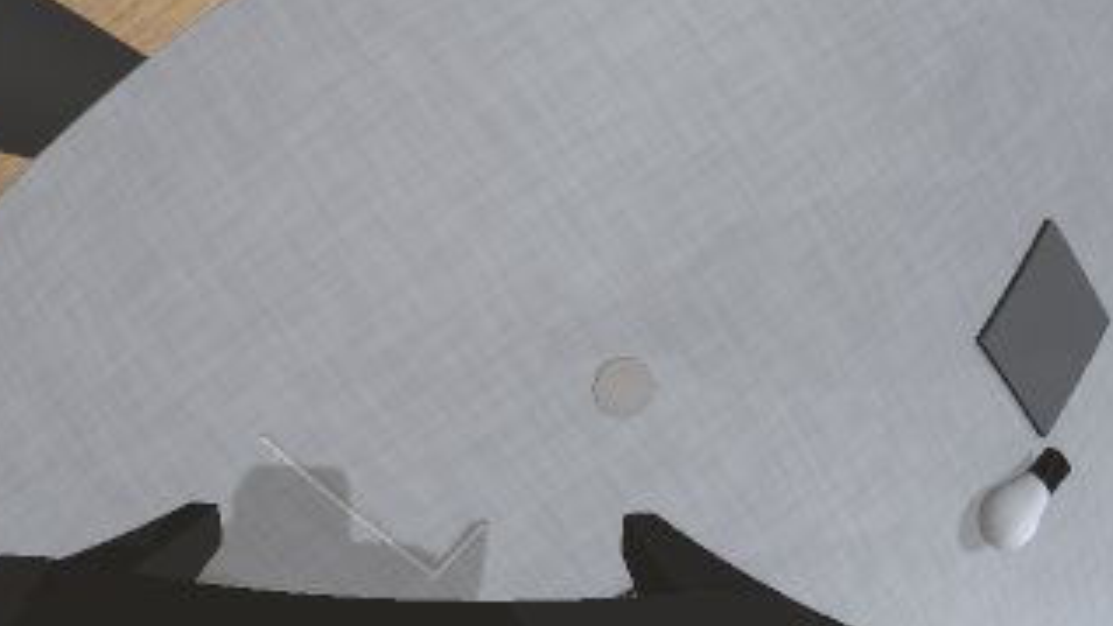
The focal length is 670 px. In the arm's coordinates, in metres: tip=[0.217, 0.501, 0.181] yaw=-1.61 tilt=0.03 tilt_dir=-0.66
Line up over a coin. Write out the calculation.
Coin: pixel (624, 386)
Spot straight below the gripper: (440, 402)
Offset right in the picture ~ 0.059 m
Offset up in the picture ~ 0.005 m
Picture right, in the arm's axes = (cos(yaw), sin(yaw)) = (cos(-1.61), sin(-1.61)) = (-0.039, -0.999)
Picture up, in the arm's axes = (-sin(yaw), cos(yaw)) = (0.999, -0.039)
Move = offset right * picture right + offset up * picture up = 0.059 * (-0.039, -0.999) + 0.005 * (0.999, -0.039) = (0.003, -0.059) m
New position = tip + move = (0.217, 0.501) + (0.003, -0.059) = (0.220, 0.442) m
Length of the move = sqrt(0.003**2 + (-0.059)**2) = 0.059 m
Lined up before moving (within 0.02 m)? 0.059 >= 0.02, so no
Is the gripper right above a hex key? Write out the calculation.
Hex key: pixel (369, 522)
Spot straight below the gripper: (440, 402)
Offset right in the picture ~ -0.024 m
Offset up in the picture ~ -0.041 m
Picture right, in the arm's axes = (cos(yaw), sin(yaw)) = (cos(-1.61), sin(-1.61)) = (-0.039, -0.999)
Picture up, in the arm's axes = (-sin(yaw), cos(yaw)) = (0.999, -0.039)
Move = offset right * picture right + offset up * picture up = -0.024 * (-0.039, -0.999) + (-0.041) * (0.999, -0.039) = (-0.040, 0.026) m
New position = tip + move = (0.217, 0.501) + (-0.040, 0.026) = (0.177, 0.527) m
Length of the move = sqrt((-0.040)**2 + 0.026**2) = 0.048 m
Lined up (within 0.02 m)? 0.048 >= 0.02, so no
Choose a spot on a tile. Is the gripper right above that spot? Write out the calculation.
Tile: pixel (1044, 326)
Spot straight below the gripper: (440, 402)
Offset right in the picture ~ 0.248 m
Offset up in the picture ~ 0.023 m
Picture right, in the arm's axes = (cos(yaw), sin(yaw)) = (cos(-1.61), sin(-1.61)) = (-0.039, -0.999)
Picture up, in the arm's axes = (-sin(yaw), cos(yaw)) = (0.999, -0.039)
Move = offset right * picture right + offset up * picture up = 0.248 * (-0.039, -0.999) + 0.023 * (0.999, -0.039) = (0.013, -0.249) m
New position = tip + move = (0.217, 0.501) + (0.013, -0.249) = (0.230, 0.252) m
Length of the move = sqrt(0.013**2 + (-0.249)**2) = 0.249 m
Lined up (within 0.02 m)? 0.249 >= 0.02, so no
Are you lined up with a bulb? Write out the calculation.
Bulb: pixel (1020, 501)
Spot straight below the gripper: (440, 402)
Offset right in the picture ~ 0.226 m
Offset up in the picture ~ -0.044 m
Picture right, in the arm's axes = (cos(yaw), sin(yaw)) = (cos(-1.61), sin(-1.61)) = (-0.039, -0.999)
Picture up, in the arm's axes = (-sin(yaw), cos(yaw)) = (0.999, -0.039)
Move = offset right * picture right + offset up * picture up = 0.226 * (-0.039, -0.999) + (-0.044) * (0.999, -0.039) = (-0.053, -0.224) m
New position = tip + move = (0.217, 0.501) + (-0.053, -0.224) = (0.164, 0.277) m
Length of the move = sqrt((-0.053)**2 + (-0.224)**2) = 0.230 m
Lined up (within 0.02 m)? 0.230 >= 0.02, so no
